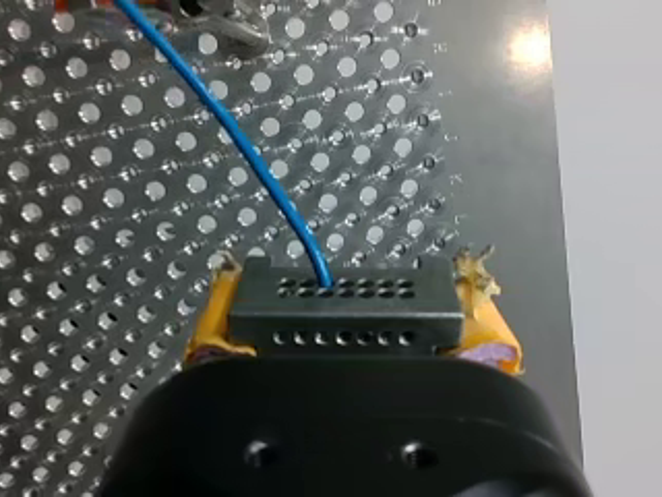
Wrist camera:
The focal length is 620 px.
1. Give the depth of the surface at (x=205, y=69) relative to the camera. Use mm. Reply in plain English.
Maybe 308 millimeters.
2. Distance between the surface at (x=437, y=83) and the surface at (x=512, y=228) please
Use mm. Reply in plain English.
Somewhere around 86 millimeters.
3. How far is the surface at (x=512, y=228) from where the picture was taken (mm)? Reply in plain English.
It's roughly 333 millimeters from the lens.
4. Please determine how far apart the surface at (x=205, y=69) and the surface at (x=514, y=214) are. Use mm. Reply in plain English.
Straight line: 174 millimeters.
5. Straight-line distance, the surface at (x=621, y=170) to the surface at (x=73, y=110) (mm)? Reply in plain English.
I'd say 284 millimeters.
